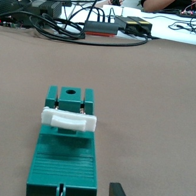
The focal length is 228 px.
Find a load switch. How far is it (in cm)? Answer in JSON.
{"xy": [62, 171], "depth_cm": 14.5}
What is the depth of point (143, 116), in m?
0.266
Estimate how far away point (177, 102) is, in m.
0.300
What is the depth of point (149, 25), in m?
0.676
